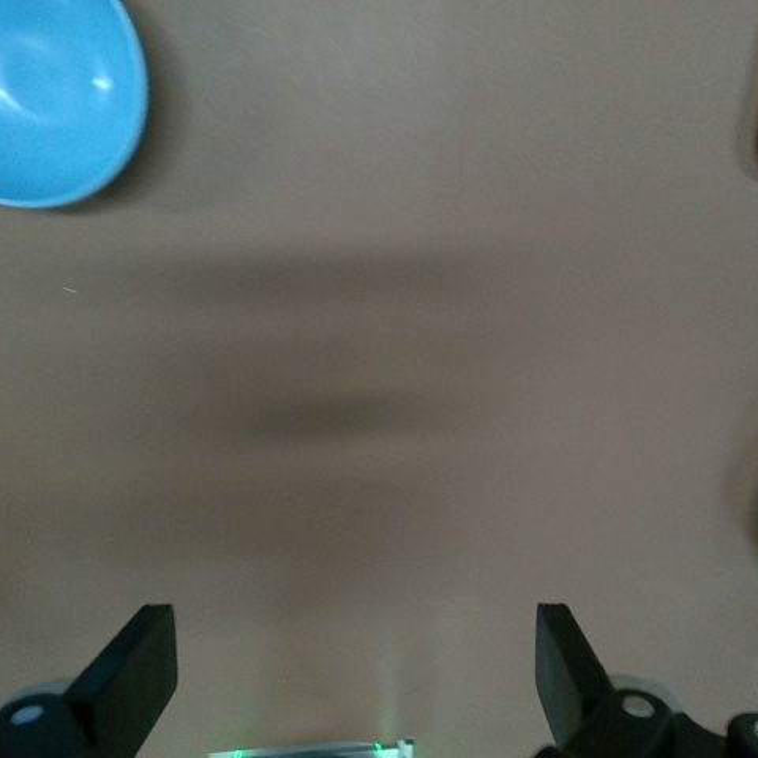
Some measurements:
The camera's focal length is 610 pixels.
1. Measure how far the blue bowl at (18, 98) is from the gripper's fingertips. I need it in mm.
353 mm
